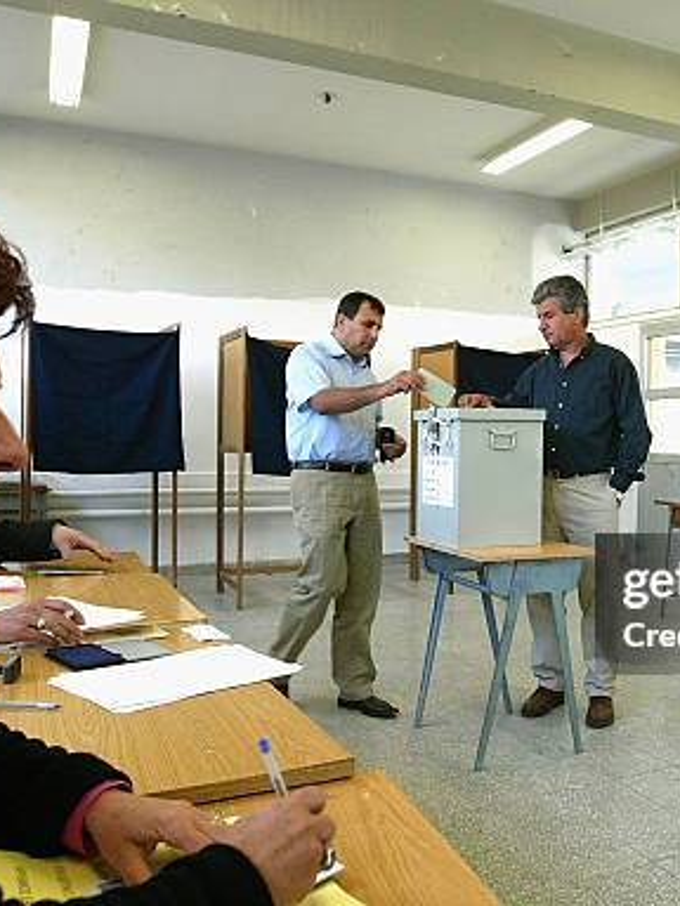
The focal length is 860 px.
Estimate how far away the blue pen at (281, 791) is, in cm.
88.1
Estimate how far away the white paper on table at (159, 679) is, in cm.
129.5
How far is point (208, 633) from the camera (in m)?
1.59
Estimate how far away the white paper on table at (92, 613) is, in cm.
167.3
